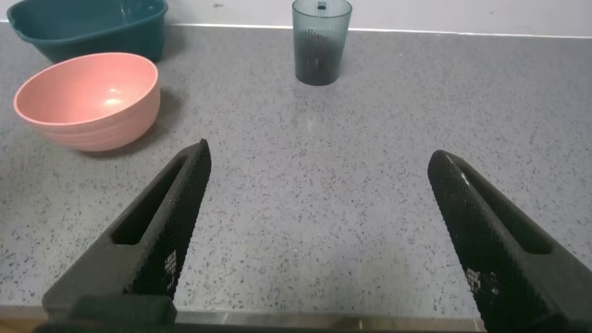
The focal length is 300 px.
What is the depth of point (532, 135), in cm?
40.3
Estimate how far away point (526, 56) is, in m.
0.561
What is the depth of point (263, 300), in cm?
25.1
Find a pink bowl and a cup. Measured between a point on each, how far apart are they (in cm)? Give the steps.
Pink bowl: pixel (88, 100), depth ≈ 39.0 cm
Cup: pixel (322, 41), depth ≈ 41.9 cm
Difference across the image ≈ 32.2 cm
Depth difference = 41.9 − 39.0 = 2.9 cm
Total distance = √(difference across the image² + depth difference²) = √(32.2² + 2.9²) = 32.3 cm
